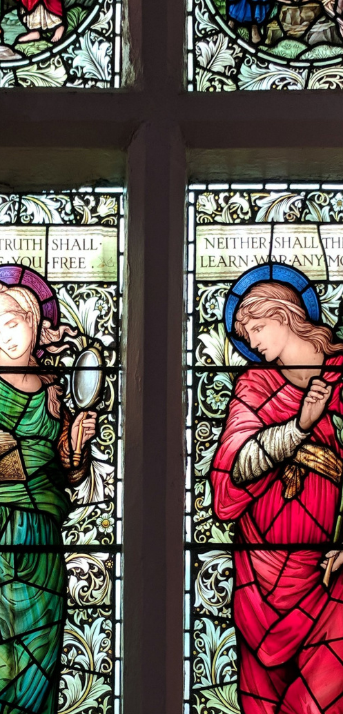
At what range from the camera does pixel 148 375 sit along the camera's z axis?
10.7ft

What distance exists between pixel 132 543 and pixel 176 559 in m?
0.12

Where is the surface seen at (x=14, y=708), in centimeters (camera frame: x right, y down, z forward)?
(-41, 92, 334)

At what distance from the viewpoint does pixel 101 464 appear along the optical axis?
3447 millimetres

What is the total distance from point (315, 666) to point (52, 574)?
0.73 meters

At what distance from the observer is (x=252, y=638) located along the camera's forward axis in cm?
337

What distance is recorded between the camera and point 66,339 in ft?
11.5

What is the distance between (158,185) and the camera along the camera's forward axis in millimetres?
3347

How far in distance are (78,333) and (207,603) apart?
0.81 metres

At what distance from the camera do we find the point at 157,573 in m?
3.21

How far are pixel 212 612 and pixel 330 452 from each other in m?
0.53

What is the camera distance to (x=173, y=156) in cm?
337

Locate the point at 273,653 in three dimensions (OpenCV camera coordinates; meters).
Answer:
(0.27, 0.78, 3.37)

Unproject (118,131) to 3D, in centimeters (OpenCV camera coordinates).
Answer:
(-14, -59, 339)

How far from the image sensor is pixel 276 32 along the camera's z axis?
11.8ft

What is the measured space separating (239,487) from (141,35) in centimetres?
123

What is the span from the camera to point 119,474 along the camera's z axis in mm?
3439

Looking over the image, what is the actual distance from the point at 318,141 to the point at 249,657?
1.37 m
